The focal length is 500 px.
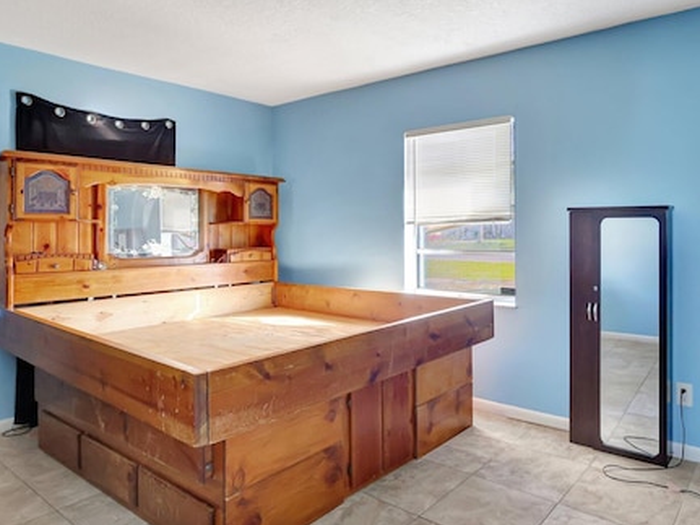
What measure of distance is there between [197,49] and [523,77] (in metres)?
2.27

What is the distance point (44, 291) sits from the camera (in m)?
3.56

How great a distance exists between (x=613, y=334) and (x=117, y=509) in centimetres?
273

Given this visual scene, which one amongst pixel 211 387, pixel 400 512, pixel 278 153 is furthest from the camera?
pixel 278 153

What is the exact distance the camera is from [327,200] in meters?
4.63

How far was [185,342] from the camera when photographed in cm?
319

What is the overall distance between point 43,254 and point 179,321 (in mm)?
989

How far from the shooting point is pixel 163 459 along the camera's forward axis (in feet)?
7.34

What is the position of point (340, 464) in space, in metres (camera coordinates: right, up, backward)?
(-0.03, -0.96, -2.43)

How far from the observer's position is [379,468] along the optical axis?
2.65 metres

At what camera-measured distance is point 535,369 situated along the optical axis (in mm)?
3262

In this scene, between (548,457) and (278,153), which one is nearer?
(548,457)

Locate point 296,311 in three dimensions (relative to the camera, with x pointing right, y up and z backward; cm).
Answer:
(-43, -41, -434)

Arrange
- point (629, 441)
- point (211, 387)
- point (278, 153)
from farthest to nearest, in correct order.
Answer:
point (278, 153) > point (629, 441) > point (211, 387)

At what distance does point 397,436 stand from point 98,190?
9.28 feet

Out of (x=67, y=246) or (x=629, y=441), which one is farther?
(x=67, y=246)

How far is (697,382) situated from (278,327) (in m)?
2.66

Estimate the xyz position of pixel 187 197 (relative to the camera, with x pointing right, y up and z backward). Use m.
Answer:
(-1.36, 0.56, -4.48)

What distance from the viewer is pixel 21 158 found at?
3.42 m

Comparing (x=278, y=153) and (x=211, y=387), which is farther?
(x=278, y=153)

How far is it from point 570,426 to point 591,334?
0.60 metres

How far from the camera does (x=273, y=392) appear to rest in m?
1.93

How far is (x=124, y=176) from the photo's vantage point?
392cm
